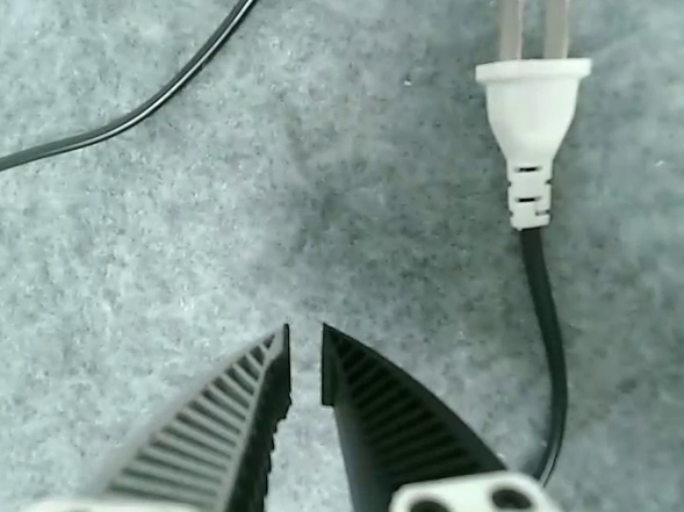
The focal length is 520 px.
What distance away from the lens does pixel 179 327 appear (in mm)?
163

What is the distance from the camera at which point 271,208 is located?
151mm

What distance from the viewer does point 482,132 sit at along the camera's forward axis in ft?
0.437

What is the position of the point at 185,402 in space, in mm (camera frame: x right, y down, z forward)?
(-28, 26, 95)

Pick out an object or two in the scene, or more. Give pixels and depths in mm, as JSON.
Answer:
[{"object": "plug", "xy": [532, 98], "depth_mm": 117}]

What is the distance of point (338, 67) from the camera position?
143 millimetres

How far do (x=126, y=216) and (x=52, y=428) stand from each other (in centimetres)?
7.9

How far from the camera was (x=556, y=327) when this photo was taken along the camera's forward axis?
129 millimetres

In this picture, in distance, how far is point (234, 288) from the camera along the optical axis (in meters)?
0.156

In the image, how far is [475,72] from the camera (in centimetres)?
13.3

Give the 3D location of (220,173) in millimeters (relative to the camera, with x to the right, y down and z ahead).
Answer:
(-36, -24, 155)

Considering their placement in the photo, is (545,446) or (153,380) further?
(153,380)

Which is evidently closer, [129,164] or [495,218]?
[495,218]

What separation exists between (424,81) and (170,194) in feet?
0.268

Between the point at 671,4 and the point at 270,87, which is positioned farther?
the point at 270,87

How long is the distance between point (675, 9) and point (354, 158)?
82mm

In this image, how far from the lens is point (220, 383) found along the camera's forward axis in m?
0.101

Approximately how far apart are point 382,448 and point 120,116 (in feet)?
0.429
